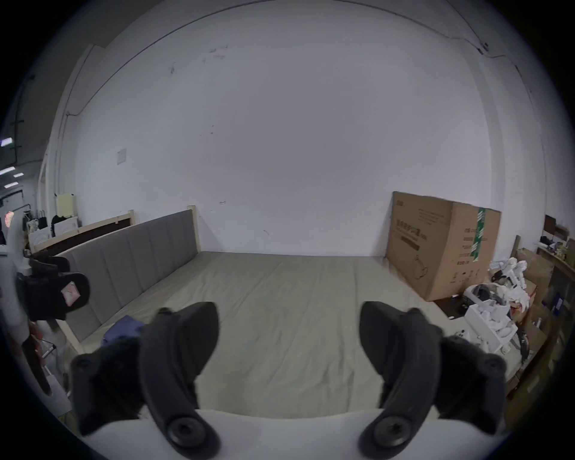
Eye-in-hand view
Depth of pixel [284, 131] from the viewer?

40 in

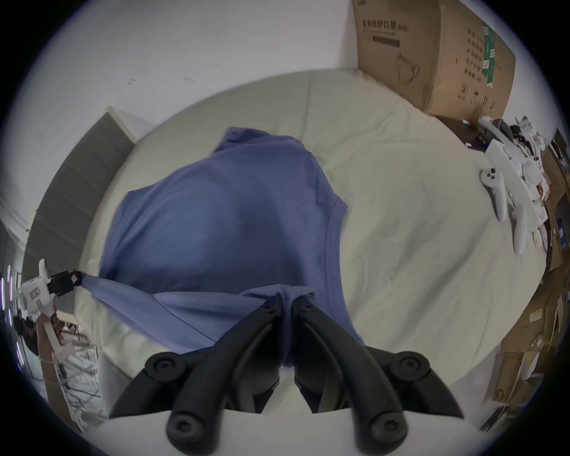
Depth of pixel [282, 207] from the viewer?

9 in

